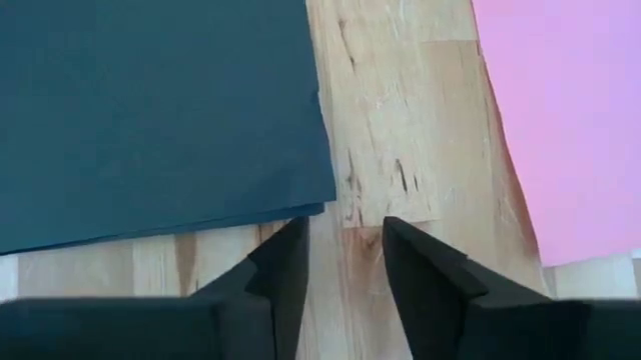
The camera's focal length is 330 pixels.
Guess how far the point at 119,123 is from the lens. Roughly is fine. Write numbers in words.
One hundred thirty-four millimetres.

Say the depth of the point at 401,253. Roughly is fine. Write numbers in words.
Eighty-eight millimetres.

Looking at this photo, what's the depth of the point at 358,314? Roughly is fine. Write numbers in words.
One hundred thirty-four millimetres.

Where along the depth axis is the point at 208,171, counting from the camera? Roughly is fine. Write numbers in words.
One hundred thirty-five millimetres.

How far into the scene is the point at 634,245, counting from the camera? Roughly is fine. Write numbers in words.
One hundred forty-seven millimetres.

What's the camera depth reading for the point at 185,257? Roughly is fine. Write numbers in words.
One hundred thirty-two millimetres.

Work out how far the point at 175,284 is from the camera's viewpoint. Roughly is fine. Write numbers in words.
One hundred thirty millimetres.

